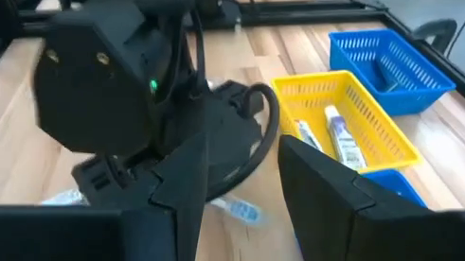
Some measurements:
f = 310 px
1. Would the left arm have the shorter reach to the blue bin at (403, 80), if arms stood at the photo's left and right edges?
No.
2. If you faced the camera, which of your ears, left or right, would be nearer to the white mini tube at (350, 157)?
Left.
